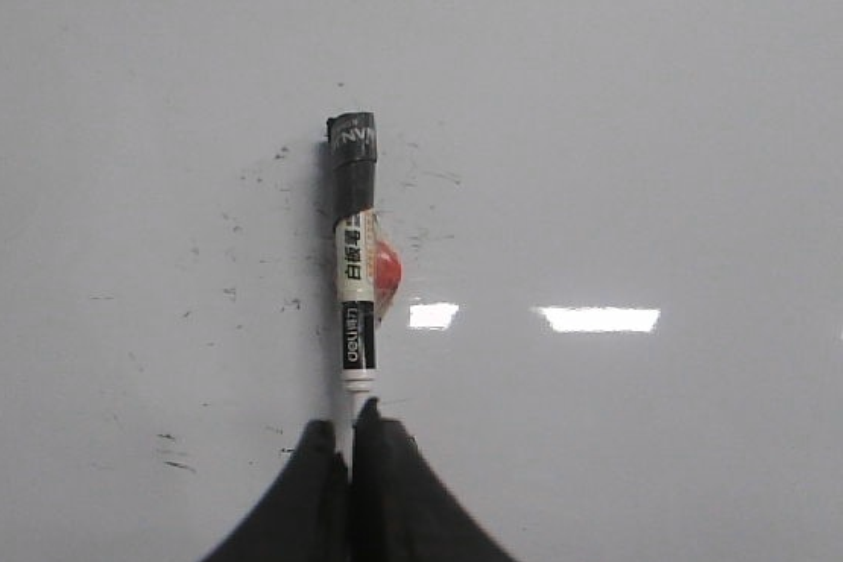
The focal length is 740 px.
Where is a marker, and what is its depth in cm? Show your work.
Position in the image: (351, 132)
Endpoints: (350, 113), (367, 396)
Span in pixels = √((367 − 350)² + (396 − 113)²) = 284 px
True span ≈ 11.6 cm
Distance from the camera = focal length × true span ÷ span in pixels = 740 × 11.6 ÷ 284 = 30.2 cm
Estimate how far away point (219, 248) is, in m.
0.335
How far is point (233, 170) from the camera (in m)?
0.338
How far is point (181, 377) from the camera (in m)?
0.329
